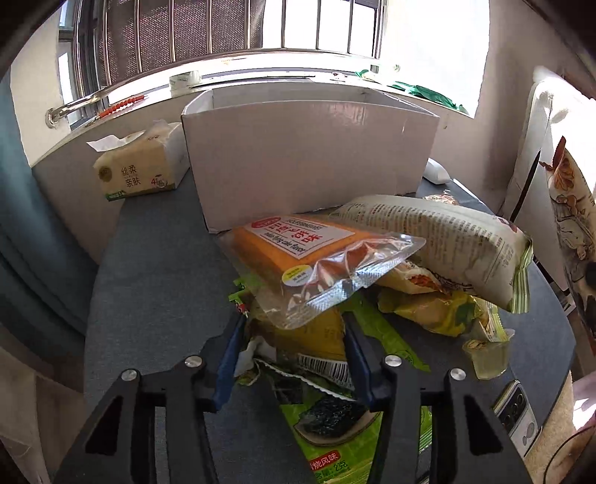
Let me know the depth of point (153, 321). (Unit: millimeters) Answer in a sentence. The camera sees point (153, 321) at a depth of 152 millimeters.
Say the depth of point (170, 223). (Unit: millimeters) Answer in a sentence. The camera sees point (170, 223) at a depth of 229 millimeters.
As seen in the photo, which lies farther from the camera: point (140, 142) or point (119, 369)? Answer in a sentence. Between point (140, 142) and point (119, 369), the object deeper in the scene is point (140, 142).
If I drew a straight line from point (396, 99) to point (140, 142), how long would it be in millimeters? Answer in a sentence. The 3D distance between point (396, 99) and point (140, 142) comes to 375 millimeters.
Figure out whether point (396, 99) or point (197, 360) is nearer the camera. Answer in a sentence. Of point (197, 360) and point (396, 99), the camera is closer to point (197, 360).
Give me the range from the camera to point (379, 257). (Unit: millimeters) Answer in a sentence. Looking through the camera, point (379, 257) is about 113 millimeters away.
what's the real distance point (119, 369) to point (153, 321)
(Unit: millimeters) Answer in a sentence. distance from point (119, 369) to point (153, 321) is roughly 52 millimeters
